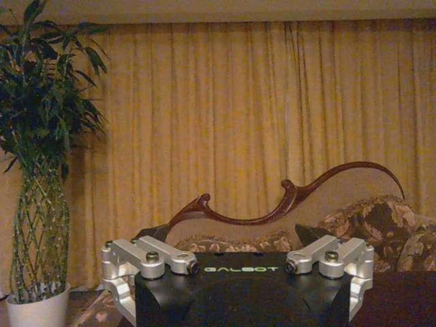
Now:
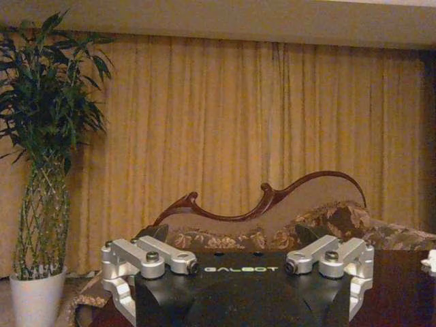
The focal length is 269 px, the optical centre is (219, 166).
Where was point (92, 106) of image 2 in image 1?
[88, 104]
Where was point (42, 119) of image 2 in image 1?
[30, 121]
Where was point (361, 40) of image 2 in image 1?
[387, 10]
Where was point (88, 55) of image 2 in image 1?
[80, 47]
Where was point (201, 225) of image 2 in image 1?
[216, 232]
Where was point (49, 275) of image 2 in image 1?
[50, 295]
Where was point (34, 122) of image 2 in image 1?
[21, 125]
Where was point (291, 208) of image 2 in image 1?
[318, 207]
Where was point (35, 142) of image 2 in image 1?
[24, 147]
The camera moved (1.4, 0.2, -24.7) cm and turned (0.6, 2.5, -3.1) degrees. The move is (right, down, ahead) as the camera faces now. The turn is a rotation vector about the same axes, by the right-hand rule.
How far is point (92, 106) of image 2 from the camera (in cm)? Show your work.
Match in image 1: (88, 104)
Lens distortion: small
Corrected for the turn = (88, 104) rotated by (-0.6, -2.5, 3.1) degrees = (77, 98)
Disparity in x = 77 - 92 = -15 px
Pixels from centre = 77 - 219 = -142 px
Depth = (focal length × move right - pixels from centre × move ahead) / disparity = (269 × 1.4 - (-142) × (-24.7)) / (-15) = (376.6 - 3507.4) / (-15) = -3130.8 / (-15) = 208.7 cm
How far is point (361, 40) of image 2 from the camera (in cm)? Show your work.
Match in image 1: (387, 10)
Lens distortion: small
Corrected for the turn = (387, 10) rotated by (-0.6, -2.5, 3.1) degrees = (378, 26)
Disparity in x = 378 - 361 = 17 px
Pixels from centre = 378 - 219 = 159 px
Depth = (focal length × move right - pixels from centre × move ahead) / disparity = (269 × 1.4 - 159 × (-24.7)) / 17 = (376.6 - (-3927.3)) / 17 = 4303.9 / 17 = 253.2 cm
